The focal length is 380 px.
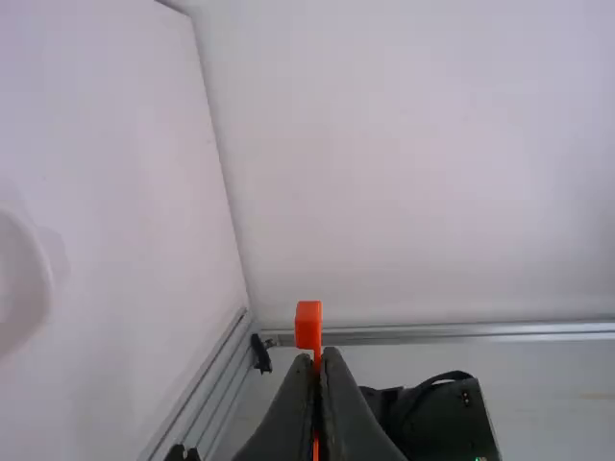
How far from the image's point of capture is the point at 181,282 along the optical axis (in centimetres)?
68.8

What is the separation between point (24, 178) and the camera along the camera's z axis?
1.310 ft

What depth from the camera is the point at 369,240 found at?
905 millimetres

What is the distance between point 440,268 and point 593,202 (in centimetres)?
35.0

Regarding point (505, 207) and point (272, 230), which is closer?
point (505, 207)

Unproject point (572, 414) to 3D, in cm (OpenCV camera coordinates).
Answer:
(64.0, 45.0, 92.7)

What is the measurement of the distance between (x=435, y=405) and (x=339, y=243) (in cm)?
66.1

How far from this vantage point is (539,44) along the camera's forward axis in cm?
72.7

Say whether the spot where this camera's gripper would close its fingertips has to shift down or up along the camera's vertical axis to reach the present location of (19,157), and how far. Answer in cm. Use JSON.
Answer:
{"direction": "up", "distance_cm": 11.6}

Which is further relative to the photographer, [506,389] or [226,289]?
[506,389]

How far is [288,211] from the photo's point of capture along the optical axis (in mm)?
915

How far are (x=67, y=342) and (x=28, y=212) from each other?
15.5 centimetres

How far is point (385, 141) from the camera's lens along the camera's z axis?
82.9 centimetres

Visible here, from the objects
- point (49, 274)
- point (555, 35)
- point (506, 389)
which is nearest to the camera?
point (49, 274)

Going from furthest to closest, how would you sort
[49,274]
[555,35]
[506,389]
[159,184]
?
[506,389] → [555,35] → [159,184] → [49,274]

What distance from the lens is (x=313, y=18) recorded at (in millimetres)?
776

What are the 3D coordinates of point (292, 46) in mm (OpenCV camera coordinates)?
(-50, -403, 800)

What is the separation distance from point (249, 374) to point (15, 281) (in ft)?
1.964

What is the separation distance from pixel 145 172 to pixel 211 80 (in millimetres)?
351

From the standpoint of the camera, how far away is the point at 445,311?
93.0 cm

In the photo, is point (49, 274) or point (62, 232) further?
point (62, 232)

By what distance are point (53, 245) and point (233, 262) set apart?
1.695 feet

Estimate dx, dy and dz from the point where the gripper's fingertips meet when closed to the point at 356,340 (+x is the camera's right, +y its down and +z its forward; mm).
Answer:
(101, 233, 849)

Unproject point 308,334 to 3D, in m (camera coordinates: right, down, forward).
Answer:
(-0.002, 0.024, 0.091)

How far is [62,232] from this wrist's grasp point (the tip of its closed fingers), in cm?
46.0

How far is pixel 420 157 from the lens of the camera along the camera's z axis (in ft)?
2.714

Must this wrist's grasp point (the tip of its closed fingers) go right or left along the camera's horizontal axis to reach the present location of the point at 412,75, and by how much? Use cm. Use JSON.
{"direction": "right", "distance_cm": 20.2}
